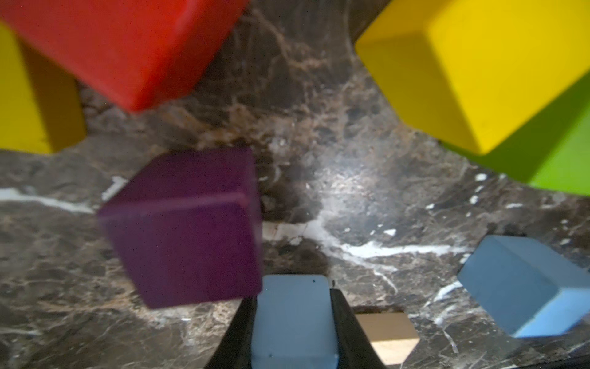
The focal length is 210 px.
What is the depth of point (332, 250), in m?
0.093
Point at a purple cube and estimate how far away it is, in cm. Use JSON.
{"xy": [181, 222], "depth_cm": 4.1}
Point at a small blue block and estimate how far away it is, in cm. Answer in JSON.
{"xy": [293, 332], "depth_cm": 7.2}
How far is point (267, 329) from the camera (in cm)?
7.3
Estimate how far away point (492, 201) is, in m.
0.093
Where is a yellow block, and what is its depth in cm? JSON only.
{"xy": [468, 64], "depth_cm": 3.5}
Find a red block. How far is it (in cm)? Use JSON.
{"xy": [140, 49], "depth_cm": 2.8}
